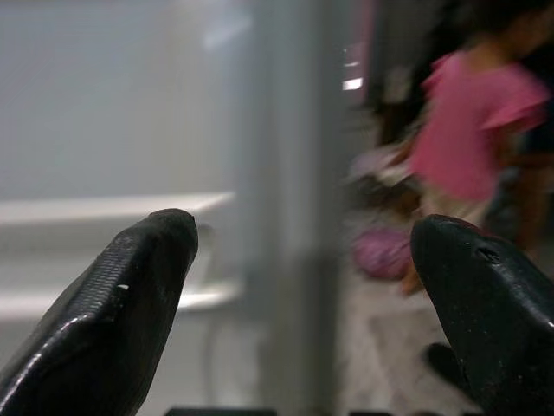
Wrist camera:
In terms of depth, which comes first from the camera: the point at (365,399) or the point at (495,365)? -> the point at (495,365)
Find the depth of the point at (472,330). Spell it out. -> seventy-four millimetres
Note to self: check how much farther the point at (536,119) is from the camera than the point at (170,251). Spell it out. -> seven hundred thirty-three millimetres
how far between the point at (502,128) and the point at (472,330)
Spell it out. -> nine hundred twenty-six millimetres
